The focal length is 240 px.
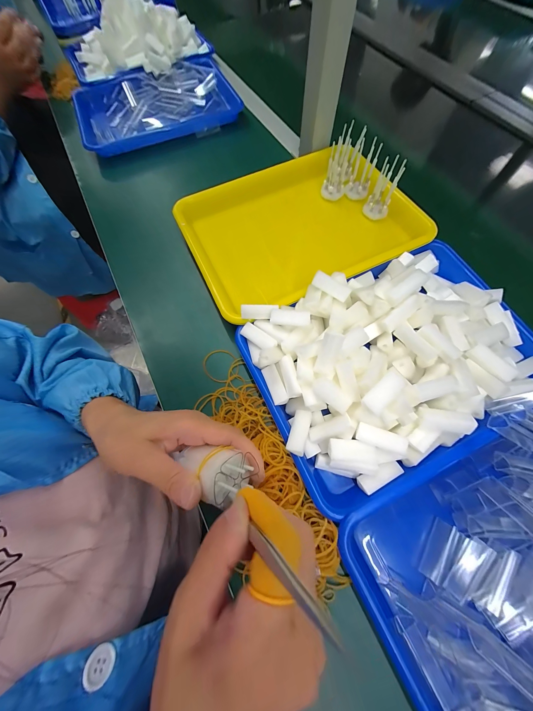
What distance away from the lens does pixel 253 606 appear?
94 millimetres

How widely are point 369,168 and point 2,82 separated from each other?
3.060 feet

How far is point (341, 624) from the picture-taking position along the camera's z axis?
1.007 ft

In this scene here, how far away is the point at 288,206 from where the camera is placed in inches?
17.10

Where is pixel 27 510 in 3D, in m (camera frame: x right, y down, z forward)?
(-0.174, 0.113, 0.172)

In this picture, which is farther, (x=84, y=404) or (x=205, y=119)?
(x=205, y=119)

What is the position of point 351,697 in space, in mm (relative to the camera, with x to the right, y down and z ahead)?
(94, 380, 262)

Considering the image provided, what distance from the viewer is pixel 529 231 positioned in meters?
1.314

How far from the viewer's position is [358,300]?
0.276 m

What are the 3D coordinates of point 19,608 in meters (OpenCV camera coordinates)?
(-0.160, 0.164, 0.152)

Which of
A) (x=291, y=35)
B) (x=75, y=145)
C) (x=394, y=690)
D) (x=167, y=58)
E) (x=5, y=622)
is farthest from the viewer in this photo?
(x=291, y=35)

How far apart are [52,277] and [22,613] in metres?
1.040

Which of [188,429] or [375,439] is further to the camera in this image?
[375,439]

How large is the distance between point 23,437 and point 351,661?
1.402ft

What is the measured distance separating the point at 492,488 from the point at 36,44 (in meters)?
1.153

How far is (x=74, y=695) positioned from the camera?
0.148 meters

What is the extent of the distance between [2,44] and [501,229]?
2121 millimetres

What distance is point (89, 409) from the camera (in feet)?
0.716

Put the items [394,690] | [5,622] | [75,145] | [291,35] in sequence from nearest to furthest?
[5,622] < [394,690] < [75,145] < [291,35]

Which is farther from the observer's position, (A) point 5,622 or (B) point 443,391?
(B) point 443,391

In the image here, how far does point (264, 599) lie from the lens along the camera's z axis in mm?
94

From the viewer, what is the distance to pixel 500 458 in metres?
0.246

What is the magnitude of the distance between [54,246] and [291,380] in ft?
2.946
